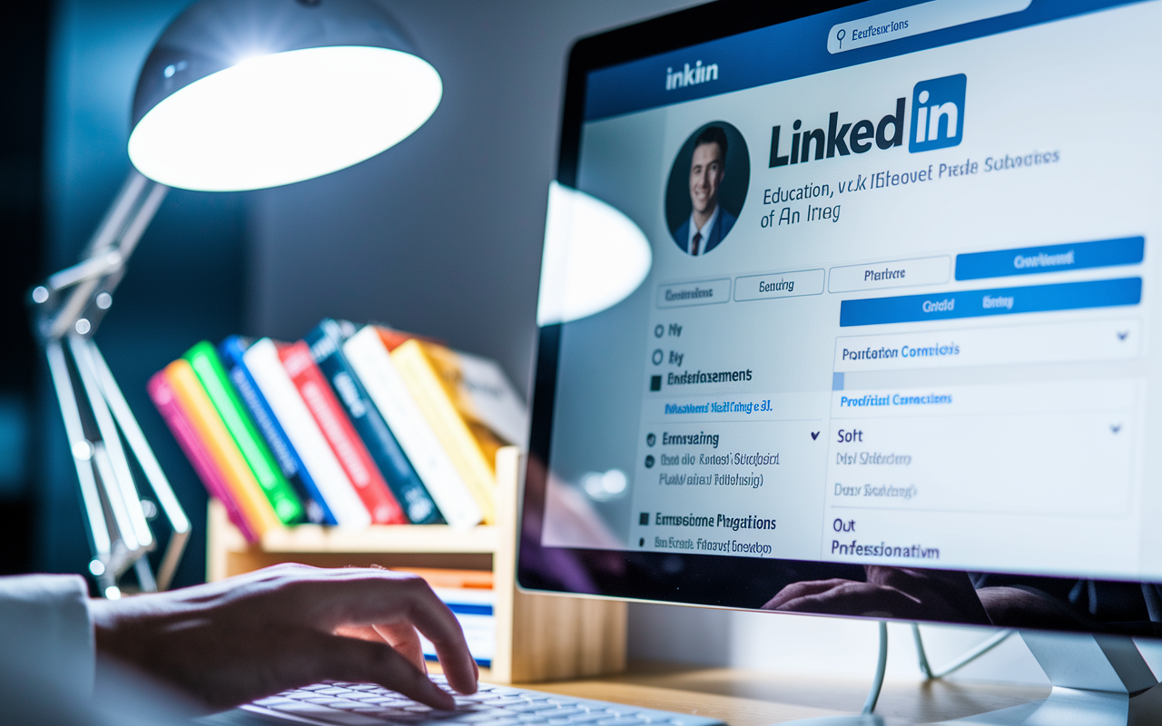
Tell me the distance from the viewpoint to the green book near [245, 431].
1.31 metres
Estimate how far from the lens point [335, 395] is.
1.27 metres
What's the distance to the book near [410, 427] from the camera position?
1.23 metres
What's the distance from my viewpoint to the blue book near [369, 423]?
1.24 metres
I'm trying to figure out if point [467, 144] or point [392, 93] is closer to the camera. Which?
point [392, 93]
